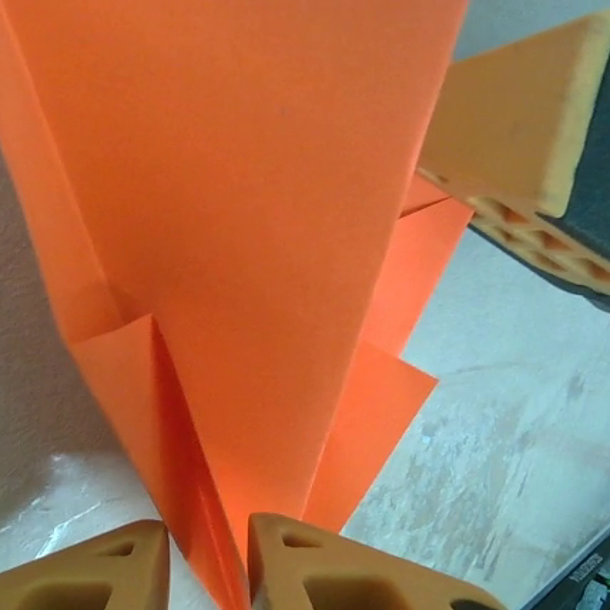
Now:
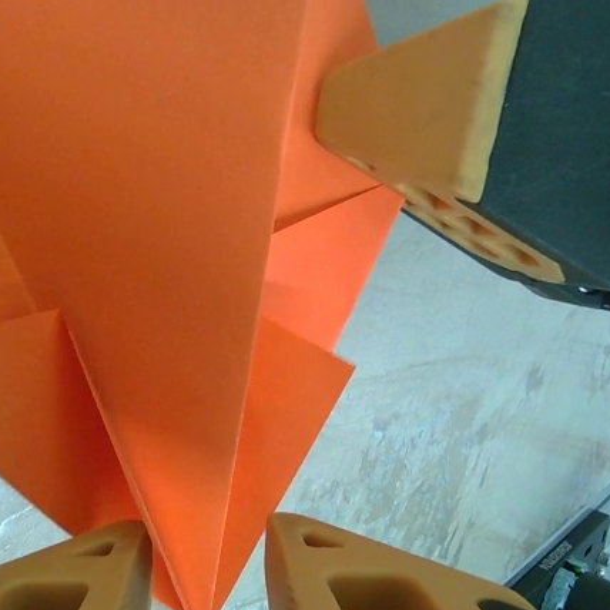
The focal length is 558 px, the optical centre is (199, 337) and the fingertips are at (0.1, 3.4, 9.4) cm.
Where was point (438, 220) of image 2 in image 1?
[503, 232]
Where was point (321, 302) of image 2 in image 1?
[389, 311]
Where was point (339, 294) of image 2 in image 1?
[406, 303]
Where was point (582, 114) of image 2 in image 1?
out of view
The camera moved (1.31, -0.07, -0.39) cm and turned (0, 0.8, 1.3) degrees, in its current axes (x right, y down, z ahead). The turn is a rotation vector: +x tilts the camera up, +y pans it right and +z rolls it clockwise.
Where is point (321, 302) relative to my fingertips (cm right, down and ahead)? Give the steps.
Same point in image 1: (389, 311)
Lens distortion: small
Without the rotation = (389, 311) rotated by (0, -0.8, -1.3) degrees = (380, 307)
Parallax in x = 380 - 321 = 59 px
Pixels from centre = 380 - 199 = 181 px
Depth = (focal length × move right - pixels from centre × move ahead) / parallax = (558 × 1.31 - 181 × (-0.39)) / 59 = (730.98 - (-70.59)) / 59 = 801.57 / 59 = 13.6 cm
Right of the camera = (x - centre x) × depth / focal length = (321 - 199) × 13.6 / 558 = 3.0 cm
Down from the camera = (y - centre y) × depth / focal length = (302 - 337) × 13.6 / 558 = -0.9 cm
From the fingertips = (right, down, depth) - fingertips = (3.0, -0.9, 13.6) - (0.1, 3.4, 9.4) = (2.9, -4.3, 4.2) cm
If I closed now, would that point be between the fingertips? no
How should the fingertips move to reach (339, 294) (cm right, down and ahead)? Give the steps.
Same point in image 1: (406, 303)
Lens distortion: small
Without the rotation = (406, 303) rotated by (0, -0.8, -1.3) degrees = (396, 299)
Parallax in x = 396 - 339 = 57 px
Pixels from centre = 396 - 199 = 197 px
Depth = (focal length × move right - pixels from centre × move ahead) / parallax = (558 × 1.31 - 197 × (-0.39)) / 57 = (730.98 - (-76.83)) / 57 = 807.81 / 57 = 14.2 cm
Right of the camera = (x - centre x) × depth / focal length = (339 - 199) × 14.2 / 558 = 3.6 cm
Down from the camera = (y - centre y) × depth / focal length = (294 - 337) × 14.2 / 558 = -1.1 cm
From the fingertips = (right, down, depth) - fingertips = (3.6, -1.1, 14.2) - (0.1, 3.4, 9.4) = (3.5, -4.5, 4.8) cm
If I closed now, would that point be between the fingertips? no
